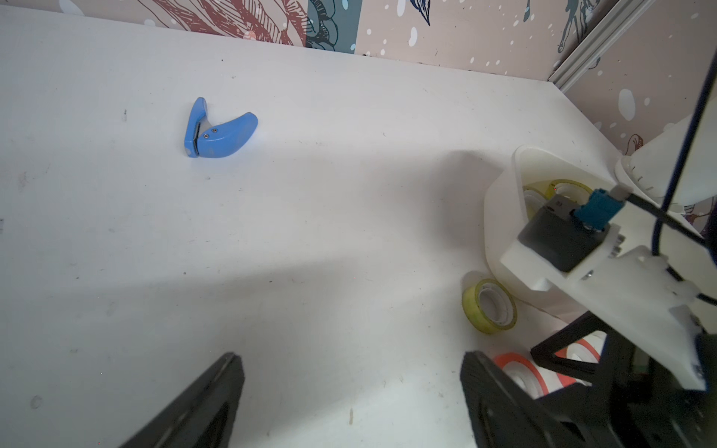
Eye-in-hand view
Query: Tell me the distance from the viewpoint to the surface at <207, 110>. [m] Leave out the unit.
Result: 0.245
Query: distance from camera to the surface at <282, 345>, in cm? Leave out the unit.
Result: 17.3
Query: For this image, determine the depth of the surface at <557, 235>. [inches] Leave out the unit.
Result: 5.9
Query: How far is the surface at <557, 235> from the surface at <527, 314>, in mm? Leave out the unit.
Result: 132
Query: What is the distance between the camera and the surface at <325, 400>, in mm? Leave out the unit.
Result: 165
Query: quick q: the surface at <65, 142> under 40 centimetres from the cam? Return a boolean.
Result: True
